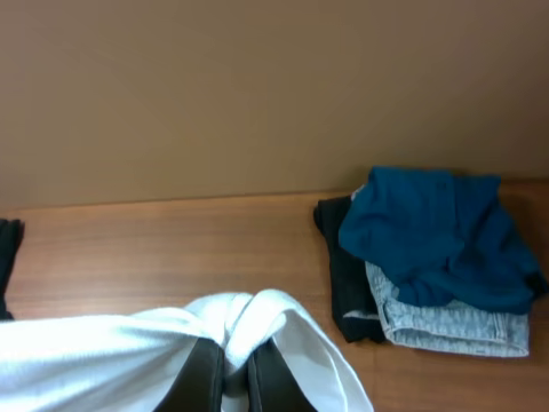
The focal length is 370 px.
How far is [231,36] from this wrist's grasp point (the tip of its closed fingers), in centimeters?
45.6

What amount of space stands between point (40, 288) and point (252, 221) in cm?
47.0

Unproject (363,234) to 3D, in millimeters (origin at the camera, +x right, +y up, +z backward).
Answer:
(137, -44, -595)

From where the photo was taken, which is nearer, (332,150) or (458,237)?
(458,237)

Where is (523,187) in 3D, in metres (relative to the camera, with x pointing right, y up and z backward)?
(0.442, 0.034, -0.700)

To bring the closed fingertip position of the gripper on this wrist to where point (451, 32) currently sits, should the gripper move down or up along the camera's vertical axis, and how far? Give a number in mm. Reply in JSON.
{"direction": "up", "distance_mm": 242}

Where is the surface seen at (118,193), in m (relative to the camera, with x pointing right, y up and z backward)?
(-0.353, 0.027, -0.809)

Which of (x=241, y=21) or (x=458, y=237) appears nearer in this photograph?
(x=241, y=21)

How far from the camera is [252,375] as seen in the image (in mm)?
68

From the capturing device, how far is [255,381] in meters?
0.07

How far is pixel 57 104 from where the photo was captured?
584 millimetres

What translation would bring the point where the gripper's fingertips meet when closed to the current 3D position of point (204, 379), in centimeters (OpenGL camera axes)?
(-0.3, 0.4, 3.1)

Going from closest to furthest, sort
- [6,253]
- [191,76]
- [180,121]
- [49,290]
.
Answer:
[191,76], [180,121], [49,290], [6,253]

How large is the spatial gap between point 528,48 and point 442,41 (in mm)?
104

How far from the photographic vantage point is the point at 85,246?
30.91 inches

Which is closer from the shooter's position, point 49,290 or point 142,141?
point 142,141

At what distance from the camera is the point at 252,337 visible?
8.0 cm

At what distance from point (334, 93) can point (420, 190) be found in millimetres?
201

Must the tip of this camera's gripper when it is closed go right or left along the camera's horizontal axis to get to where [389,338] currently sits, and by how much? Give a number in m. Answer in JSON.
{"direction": "right", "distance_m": 0.165}

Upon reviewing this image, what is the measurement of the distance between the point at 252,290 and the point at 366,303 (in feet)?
0.65

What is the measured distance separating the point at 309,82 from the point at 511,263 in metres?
0.37

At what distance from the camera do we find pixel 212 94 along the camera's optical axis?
556 millimetres

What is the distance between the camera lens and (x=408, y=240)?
553mm

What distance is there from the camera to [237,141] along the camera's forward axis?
0.65 m

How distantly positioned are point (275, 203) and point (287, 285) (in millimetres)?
186

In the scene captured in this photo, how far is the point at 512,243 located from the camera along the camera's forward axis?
55.3 centimetres

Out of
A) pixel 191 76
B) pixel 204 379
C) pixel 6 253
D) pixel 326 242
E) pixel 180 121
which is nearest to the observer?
pixel 204 379
